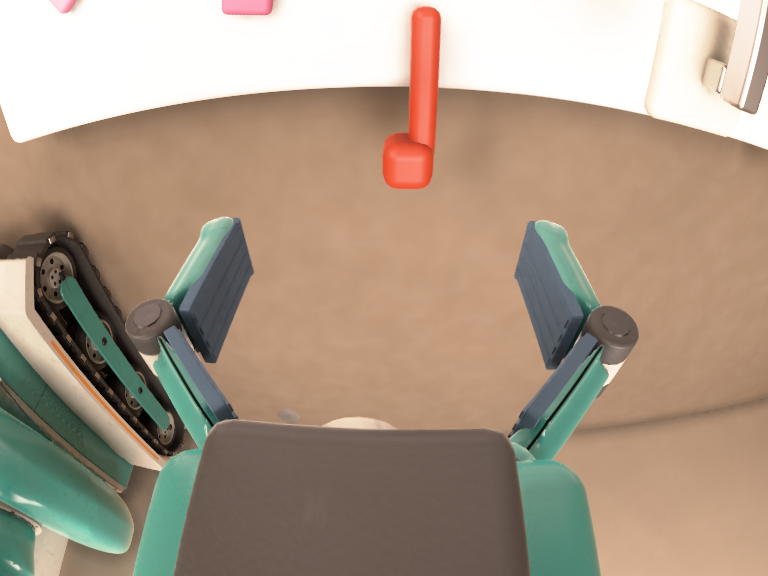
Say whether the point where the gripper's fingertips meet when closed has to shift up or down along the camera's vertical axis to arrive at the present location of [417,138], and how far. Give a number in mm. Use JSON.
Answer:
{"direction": "up", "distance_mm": 95}

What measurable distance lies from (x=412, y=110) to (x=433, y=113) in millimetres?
15

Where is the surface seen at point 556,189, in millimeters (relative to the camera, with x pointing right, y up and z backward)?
(190, 108, -404)

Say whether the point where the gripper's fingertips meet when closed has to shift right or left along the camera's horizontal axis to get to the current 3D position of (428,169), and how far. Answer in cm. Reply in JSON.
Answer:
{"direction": "right", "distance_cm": 3.3}

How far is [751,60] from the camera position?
10.2 cm

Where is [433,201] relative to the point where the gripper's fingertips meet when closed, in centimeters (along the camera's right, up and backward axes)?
(5.4, 7.8, -28.7)

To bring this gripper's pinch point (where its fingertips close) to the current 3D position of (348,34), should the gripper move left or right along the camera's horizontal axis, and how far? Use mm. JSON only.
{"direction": "left", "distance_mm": 26}

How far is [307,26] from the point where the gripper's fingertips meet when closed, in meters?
0.220

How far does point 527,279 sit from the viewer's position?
4.98 inches

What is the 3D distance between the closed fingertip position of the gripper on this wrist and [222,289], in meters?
0.055

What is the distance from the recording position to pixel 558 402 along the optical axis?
7.6cm

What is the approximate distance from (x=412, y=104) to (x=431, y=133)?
0.026m

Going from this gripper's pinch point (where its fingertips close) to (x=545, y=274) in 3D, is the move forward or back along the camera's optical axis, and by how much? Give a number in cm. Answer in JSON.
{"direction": "back", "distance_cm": 2.5}

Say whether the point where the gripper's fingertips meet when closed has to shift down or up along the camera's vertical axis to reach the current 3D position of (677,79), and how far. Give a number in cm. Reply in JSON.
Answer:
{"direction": "up", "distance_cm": 8.9}

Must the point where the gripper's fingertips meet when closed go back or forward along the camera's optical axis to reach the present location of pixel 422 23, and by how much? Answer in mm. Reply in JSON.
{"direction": "forward", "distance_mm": 85}

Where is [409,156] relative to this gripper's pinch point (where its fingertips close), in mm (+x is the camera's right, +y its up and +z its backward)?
(19, 81, -144)

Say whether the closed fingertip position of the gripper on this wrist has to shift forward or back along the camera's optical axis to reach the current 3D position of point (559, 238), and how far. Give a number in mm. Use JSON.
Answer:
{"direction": "back", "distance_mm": 18}

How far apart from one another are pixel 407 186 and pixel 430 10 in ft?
0.433

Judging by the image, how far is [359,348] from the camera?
59.7 centimetres

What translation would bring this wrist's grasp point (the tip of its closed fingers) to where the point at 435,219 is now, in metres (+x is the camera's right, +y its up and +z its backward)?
(0.058, 0.061, -0.302)
